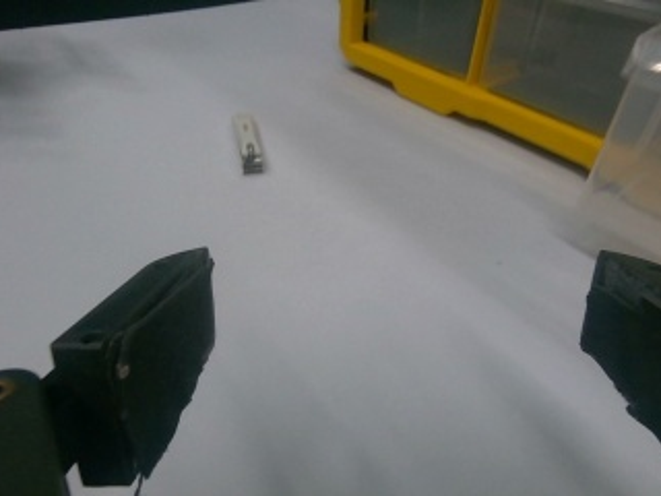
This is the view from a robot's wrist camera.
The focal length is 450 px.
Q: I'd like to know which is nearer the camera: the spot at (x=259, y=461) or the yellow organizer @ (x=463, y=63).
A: spot at (x=259, y=461)
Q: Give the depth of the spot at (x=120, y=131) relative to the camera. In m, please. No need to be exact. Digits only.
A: 0.31
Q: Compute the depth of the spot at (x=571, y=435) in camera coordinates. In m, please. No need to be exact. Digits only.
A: 0.15
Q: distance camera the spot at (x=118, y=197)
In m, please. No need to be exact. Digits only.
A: 0.25
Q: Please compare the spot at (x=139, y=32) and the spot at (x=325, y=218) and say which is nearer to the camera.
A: spot at (x=325, y=218)
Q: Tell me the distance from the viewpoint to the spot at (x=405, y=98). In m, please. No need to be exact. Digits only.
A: 0.36
